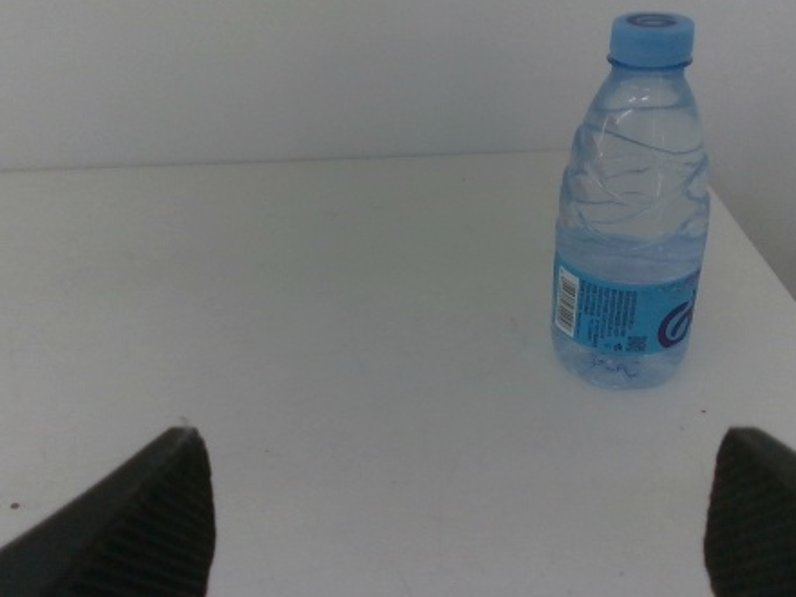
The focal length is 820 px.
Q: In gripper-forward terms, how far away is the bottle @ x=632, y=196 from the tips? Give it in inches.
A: 9.1 in
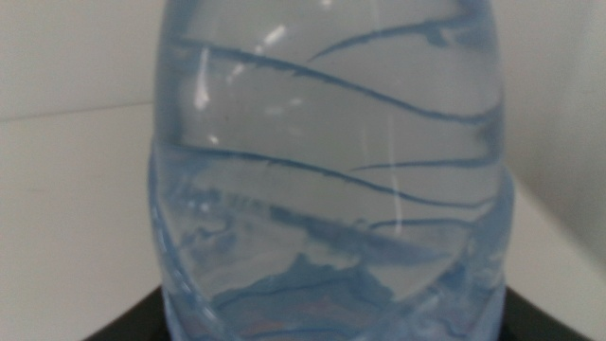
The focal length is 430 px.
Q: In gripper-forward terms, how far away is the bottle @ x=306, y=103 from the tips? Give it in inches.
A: 8.4 in
